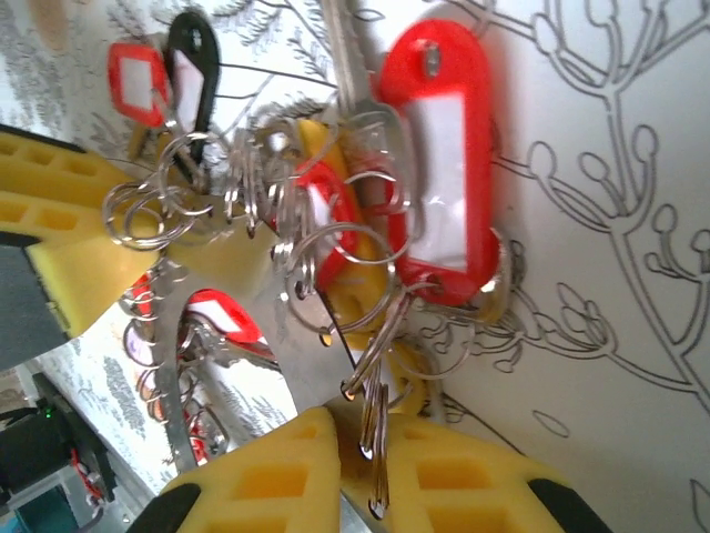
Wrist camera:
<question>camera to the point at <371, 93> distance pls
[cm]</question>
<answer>8.2</answer>
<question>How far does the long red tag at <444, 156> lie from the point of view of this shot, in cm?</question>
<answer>7.3</answer>
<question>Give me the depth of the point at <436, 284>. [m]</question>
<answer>0.082</answer>
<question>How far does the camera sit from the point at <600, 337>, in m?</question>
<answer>0.069</answer>
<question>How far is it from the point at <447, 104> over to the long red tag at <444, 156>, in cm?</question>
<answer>0.8</answer>
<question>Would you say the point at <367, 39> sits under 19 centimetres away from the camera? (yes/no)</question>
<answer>yes</answer>
